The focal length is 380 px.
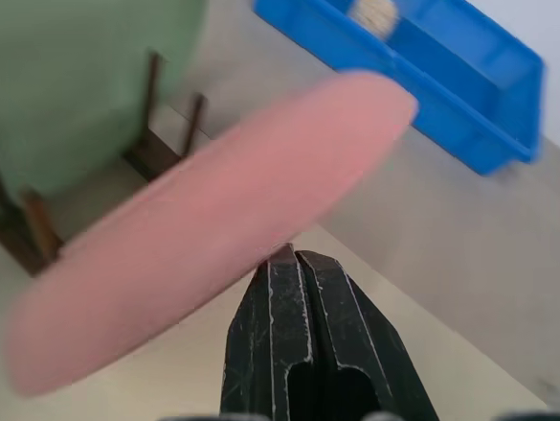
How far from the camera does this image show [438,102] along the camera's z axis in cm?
38.1

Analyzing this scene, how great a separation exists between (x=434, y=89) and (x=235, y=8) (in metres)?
0.23

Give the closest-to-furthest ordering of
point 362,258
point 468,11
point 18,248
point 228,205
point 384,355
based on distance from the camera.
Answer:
1. point 384,355
2. point 228,205
3. point 18,248
4. point 362,258
5. point 468,11

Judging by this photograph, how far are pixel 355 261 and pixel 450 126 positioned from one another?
197 millimetres

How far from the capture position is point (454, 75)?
0.51m

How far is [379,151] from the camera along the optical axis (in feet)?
0.31

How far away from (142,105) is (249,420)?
0.731 ft

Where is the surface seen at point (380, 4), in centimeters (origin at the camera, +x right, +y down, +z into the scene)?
(10.9, -22.5, 41.7)

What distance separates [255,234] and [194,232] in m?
0.02

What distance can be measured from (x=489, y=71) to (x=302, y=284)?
0.57m

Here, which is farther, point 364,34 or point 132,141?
point 364,34

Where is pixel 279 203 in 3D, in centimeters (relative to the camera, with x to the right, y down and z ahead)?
(0.0, -0.1, 7.9)

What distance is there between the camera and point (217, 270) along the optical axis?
0.268ft

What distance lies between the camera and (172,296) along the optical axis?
0.271 feet

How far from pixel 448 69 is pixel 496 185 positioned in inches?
6.90

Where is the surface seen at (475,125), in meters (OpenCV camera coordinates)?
(0.195, -0.085, 0.385)

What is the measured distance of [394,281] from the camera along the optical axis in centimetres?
31.0

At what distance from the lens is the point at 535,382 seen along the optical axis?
0.32m

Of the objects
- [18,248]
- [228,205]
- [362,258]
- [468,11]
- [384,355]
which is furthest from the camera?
[468,11]

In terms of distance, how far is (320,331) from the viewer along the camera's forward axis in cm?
6.4

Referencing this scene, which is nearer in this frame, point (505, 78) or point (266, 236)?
point (266, 236)

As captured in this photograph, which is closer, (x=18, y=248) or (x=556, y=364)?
(x=18, y=248)

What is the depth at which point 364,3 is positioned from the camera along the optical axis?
16.57 inches
